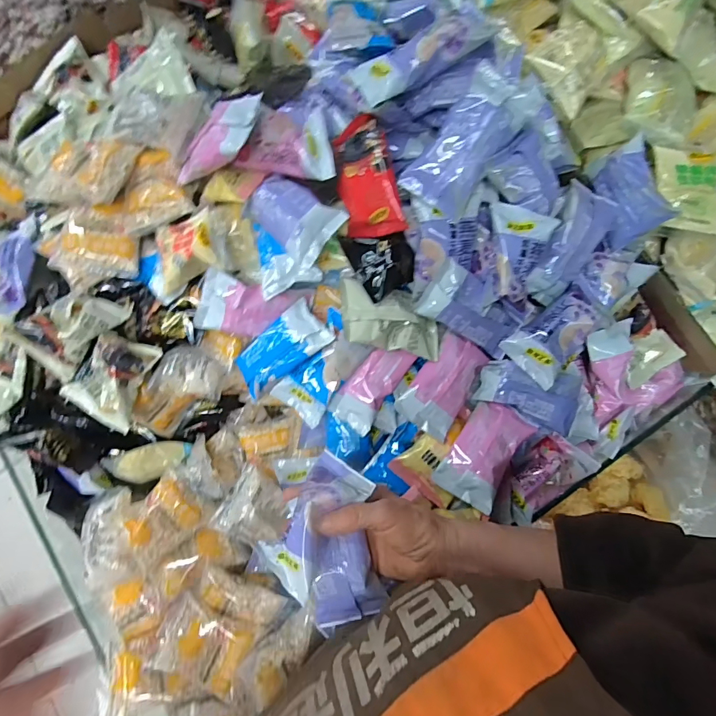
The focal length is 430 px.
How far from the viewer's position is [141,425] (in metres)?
0.545

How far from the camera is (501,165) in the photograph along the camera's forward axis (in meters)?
0.392

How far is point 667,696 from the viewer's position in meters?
0.187

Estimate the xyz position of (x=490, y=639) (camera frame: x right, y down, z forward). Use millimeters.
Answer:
(78, 165, 250)

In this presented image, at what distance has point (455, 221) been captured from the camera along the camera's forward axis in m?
0.410

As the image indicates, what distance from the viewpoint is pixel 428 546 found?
0.354m

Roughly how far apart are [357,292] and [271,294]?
90mm

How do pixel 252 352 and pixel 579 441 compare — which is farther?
pixel 579 441

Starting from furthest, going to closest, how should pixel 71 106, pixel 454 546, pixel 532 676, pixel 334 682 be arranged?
pixel 71 106 → pixel 454 546 → pixel 334 682 → pixel 532 676

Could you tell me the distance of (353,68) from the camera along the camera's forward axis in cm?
37.9

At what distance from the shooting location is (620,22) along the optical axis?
1.340ft

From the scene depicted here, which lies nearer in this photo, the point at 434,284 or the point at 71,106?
the point at 434,284

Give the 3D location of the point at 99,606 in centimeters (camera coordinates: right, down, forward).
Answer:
(-29.9, 28.7, 49.3)

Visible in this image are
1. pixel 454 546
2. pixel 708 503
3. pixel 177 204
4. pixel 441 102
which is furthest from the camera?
pixel 708 503

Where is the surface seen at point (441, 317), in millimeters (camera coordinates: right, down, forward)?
(88, -42, 447)

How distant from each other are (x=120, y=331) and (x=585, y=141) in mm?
572

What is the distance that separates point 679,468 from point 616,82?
819mm

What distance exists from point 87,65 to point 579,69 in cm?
56.4

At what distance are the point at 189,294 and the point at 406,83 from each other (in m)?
0.301

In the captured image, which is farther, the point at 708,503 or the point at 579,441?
the point at 708,503

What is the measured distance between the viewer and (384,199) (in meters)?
0.399

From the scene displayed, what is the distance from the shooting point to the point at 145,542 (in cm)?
47.6

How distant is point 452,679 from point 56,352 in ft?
1.615
